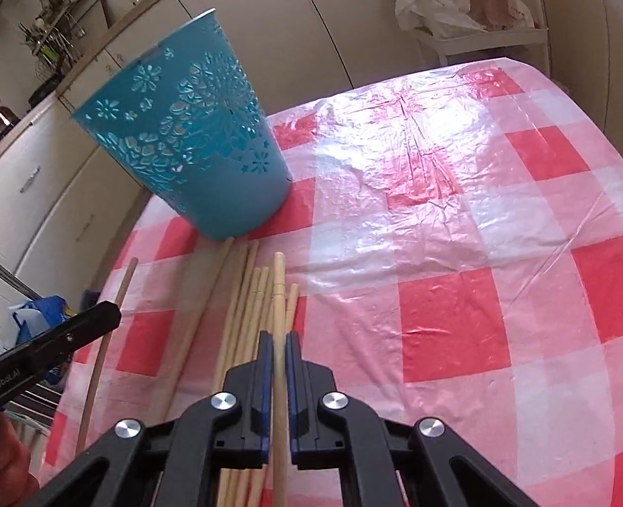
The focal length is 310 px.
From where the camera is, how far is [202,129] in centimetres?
17.0

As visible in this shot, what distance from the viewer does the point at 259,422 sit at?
7.2 cm

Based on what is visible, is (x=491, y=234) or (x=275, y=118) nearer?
(x=491, y=234)

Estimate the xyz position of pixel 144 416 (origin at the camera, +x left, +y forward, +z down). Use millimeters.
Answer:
(115, 170, 115)

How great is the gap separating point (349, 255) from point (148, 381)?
0.555 feet

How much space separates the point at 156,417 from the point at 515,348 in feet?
0.717

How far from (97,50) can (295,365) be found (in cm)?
132.0

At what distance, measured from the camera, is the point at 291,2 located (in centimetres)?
69.5

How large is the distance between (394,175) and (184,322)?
0.191 meters

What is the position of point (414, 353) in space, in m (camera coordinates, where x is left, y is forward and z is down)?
(-0.052, 0.141, 0.049)

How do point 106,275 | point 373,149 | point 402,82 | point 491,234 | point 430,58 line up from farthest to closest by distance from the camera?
point 106,275, point 430,58, point 402,82, point 373,149, point 491,234

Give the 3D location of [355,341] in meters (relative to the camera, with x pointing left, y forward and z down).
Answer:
(-0.024, 0.157, 0.046)

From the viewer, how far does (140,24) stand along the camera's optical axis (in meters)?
0.713

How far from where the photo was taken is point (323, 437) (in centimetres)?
6.9

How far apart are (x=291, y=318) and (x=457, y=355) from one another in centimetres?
9.7

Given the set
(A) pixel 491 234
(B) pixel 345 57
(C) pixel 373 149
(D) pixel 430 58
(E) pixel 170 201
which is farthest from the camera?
(B) pixel 345 57

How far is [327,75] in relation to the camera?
908 millimetres

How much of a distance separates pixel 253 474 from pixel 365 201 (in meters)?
0.187

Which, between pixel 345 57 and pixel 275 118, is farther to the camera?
pixel 345 57

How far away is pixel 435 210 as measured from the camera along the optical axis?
185 mm

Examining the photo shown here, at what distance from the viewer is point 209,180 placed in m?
0.196

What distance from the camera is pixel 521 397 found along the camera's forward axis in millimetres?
104

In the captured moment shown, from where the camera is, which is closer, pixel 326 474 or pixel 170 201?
pixel 326 474
